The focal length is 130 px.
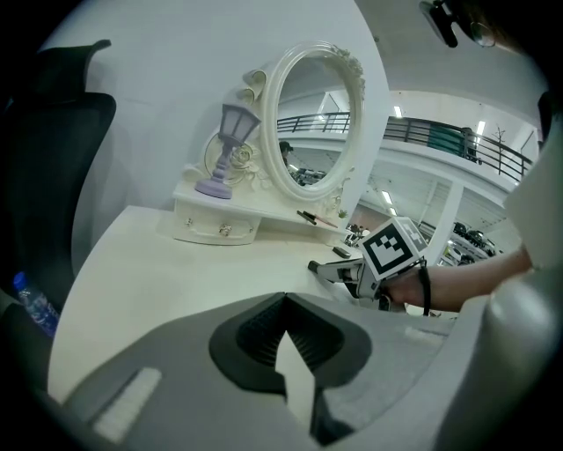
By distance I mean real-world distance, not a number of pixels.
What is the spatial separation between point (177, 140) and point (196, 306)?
0.391 metres

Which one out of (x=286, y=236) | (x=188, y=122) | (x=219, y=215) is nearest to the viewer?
(x=219, y=215)

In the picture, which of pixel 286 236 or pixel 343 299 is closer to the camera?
pixel 343 299

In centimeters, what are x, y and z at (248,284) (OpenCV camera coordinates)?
(-5.2, 8.8, 19.2)

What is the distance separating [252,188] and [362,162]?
71.7 centimetres

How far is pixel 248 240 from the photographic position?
0.303 meters

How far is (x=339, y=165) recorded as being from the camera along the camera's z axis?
593mm

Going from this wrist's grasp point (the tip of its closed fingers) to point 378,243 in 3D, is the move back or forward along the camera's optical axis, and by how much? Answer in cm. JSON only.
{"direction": "forward", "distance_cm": 4.8}

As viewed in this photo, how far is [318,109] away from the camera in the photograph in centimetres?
337.5

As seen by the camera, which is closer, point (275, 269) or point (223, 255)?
point (223, 255)

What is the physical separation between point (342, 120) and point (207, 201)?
15.384 ft

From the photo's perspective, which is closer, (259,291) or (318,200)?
(259,291)

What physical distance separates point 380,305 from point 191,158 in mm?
528

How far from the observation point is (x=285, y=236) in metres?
0.475

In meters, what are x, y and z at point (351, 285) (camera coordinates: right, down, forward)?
(0.127, 0.107, 0.217)

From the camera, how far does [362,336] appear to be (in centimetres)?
4.6

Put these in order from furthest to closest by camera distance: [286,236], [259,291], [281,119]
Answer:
[281,119] → [286,236] → [259,291]

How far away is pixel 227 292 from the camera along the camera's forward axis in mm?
163

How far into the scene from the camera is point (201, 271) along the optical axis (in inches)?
6.81

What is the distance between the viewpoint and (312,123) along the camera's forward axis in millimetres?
3650

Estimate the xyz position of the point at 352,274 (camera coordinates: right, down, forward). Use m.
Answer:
(0.114, 0.077, 0.197)

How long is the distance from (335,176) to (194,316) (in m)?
0.670

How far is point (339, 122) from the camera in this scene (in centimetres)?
319.4

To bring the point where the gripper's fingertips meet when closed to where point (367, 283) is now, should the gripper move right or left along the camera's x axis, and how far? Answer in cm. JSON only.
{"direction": "right", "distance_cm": 11.4}

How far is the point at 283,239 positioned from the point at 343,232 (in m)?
0.303

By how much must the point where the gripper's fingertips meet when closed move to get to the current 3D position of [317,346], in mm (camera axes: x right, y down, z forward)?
(14, 23, -43)

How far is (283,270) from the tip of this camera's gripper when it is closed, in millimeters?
163
